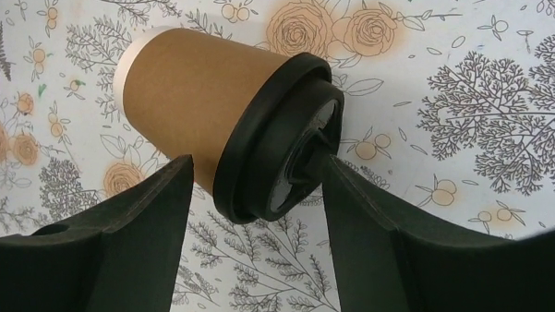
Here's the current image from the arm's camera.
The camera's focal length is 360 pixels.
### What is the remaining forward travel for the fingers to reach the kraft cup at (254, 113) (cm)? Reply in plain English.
The kraft cup at (254, 113): 1.0 centimetres.

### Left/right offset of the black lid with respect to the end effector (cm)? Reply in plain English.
It's 1.1 centimetres to the right.

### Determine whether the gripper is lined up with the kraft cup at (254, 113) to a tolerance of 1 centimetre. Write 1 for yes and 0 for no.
0

